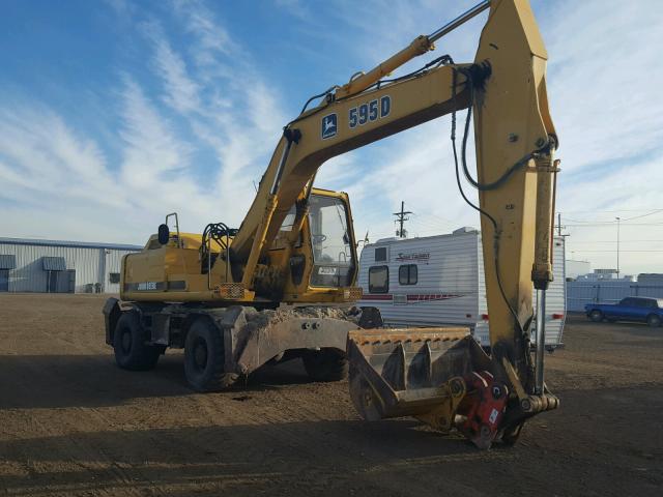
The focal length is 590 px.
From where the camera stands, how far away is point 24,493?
15.0 ft

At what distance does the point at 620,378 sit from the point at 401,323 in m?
5.57

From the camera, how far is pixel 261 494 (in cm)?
461

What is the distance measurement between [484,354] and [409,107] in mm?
2933

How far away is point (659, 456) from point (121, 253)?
59127 millimetres

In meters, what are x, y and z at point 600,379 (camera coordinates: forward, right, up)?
(10.91, 5.01, -2.44)

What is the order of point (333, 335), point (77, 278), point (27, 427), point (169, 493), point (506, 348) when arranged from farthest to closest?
point (77, 278) > point (333, 335) > point (27, 427) > point (506, 348) > point (169, 493)

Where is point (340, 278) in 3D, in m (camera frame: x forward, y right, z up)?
(9.95, 0.15, -0.50)

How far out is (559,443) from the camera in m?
6.17

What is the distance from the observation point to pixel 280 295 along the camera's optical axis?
32.8ft

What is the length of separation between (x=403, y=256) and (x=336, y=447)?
9874 mm

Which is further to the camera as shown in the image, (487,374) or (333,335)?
(333,335)

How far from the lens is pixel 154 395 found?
8656 millimetres

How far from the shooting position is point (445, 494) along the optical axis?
15.1 feet

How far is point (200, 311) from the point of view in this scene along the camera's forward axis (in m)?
9.27

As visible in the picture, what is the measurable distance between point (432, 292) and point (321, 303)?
525cm

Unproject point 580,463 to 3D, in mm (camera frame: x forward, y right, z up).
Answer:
(5484, 2335, -2015)

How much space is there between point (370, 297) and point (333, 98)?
862cm

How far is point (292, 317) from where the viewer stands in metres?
8.65

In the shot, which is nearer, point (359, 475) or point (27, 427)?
point (359, 475)

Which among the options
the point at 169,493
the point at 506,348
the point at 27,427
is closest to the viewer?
the point at 169,493

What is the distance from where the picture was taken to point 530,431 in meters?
6.60
